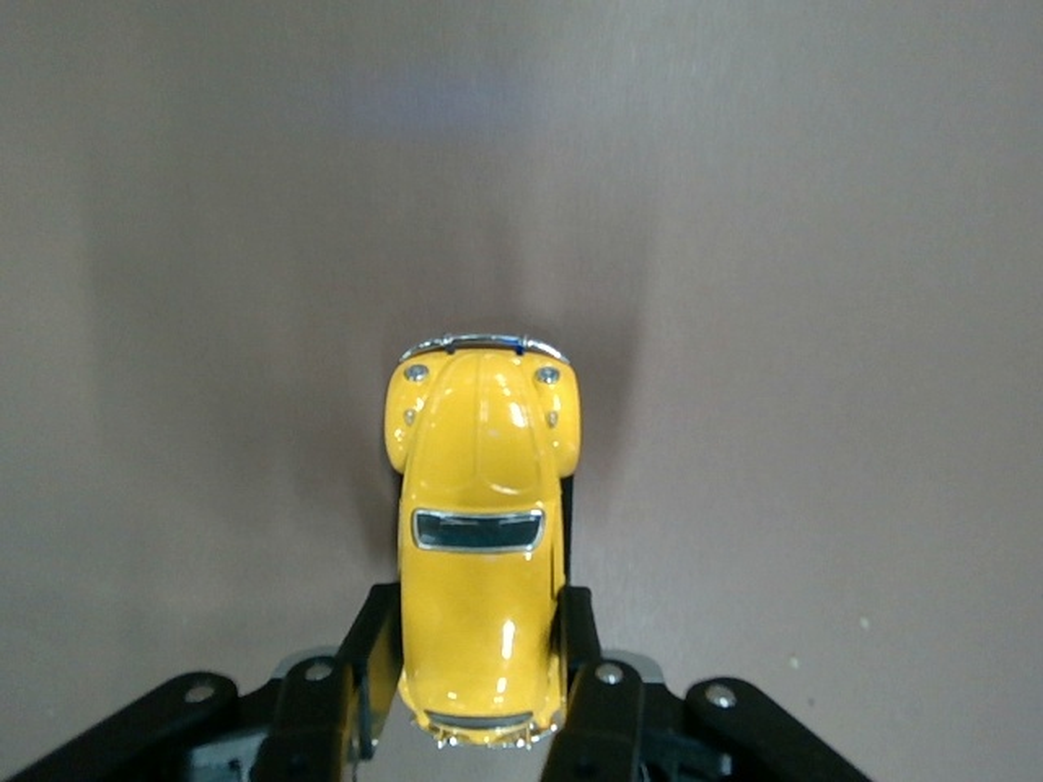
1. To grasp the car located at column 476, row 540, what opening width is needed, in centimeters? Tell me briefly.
The real width of the car located at column 476, row 540 is roughly 4.0 cm.
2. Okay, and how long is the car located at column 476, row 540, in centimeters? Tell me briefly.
At full length, the car located at column 476, row 540 measures close to 9.7 cm.
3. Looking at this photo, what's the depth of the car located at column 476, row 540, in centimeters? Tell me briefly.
In camera coordinates, the car located at column 476, row 540 has a depth of 13.8 cm.
